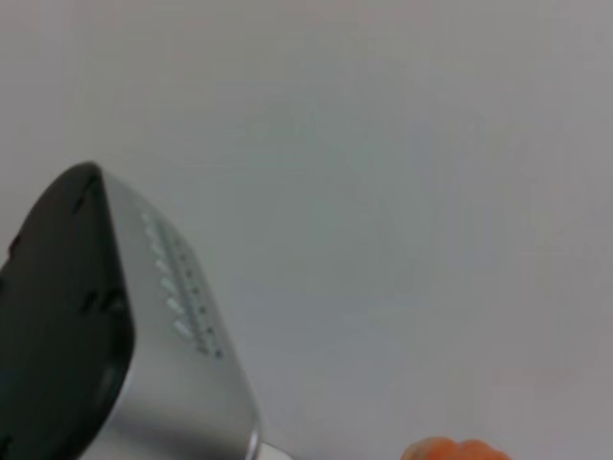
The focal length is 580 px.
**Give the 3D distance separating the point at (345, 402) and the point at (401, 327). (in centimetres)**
Roughly 10.4 centimetres.

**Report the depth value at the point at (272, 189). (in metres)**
Approximately 0.489 metres.

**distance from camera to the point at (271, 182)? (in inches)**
Maybe 19.2 inches.

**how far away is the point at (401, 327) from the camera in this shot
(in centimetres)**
About 47.0 centimetres from the camera.

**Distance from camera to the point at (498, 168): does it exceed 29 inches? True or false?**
False

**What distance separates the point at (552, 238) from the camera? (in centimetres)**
It's about 38.9 centimetres away.

